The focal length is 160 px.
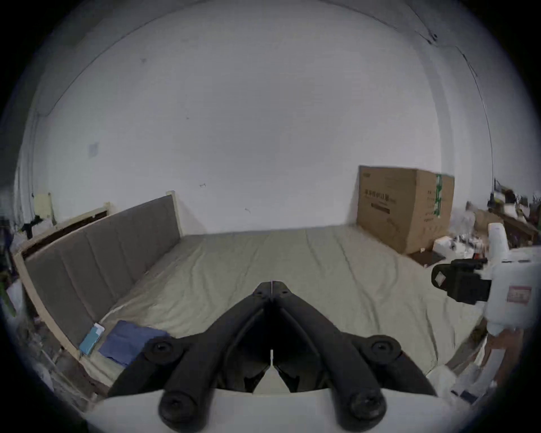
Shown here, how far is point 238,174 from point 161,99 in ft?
3.245

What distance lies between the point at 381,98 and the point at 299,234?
1414 mm

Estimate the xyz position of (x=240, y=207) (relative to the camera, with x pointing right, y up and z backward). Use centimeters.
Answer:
(-22.7, 7.5, -119.6)

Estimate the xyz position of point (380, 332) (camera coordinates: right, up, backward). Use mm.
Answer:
(334, -352, -328)

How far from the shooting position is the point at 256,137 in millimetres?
1058

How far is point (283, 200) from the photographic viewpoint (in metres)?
1.196

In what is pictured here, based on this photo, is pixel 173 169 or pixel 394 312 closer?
pixel 394 312

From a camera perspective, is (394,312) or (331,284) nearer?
(394,312)

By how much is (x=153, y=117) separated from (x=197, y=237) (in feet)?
3.583

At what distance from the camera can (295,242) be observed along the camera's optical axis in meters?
1.007

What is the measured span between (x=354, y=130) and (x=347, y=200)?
580 mm

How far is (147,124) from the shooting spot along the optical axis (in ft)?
3.086

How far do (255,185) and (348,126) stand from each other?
0.881m

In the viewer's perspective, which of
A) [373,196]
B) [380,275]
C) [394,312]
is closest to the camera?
[394,312]

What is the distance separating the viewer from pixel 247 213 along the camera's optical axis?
3.973 feet

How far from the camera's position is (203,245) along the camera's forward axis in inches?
39.98

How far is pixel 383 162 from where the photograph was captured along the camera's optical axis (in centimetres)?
112.1

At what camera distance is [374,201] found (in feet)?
3.339

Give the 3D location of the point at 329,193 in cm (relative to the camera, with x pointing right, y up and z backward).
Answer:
(45.8, 18.6, -119.6)

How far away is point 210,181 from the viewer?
1128 mm

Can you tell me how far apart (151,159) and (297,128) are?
119.4cm

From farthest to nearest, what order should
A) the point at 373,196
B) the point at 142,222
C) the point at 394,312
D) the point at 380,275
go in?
1. the point at 373,196
2. the point at 142,222
3. the point at 380,275
4. the point at 394,312

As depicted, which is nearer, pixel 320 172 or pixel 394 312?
pixel 394 312
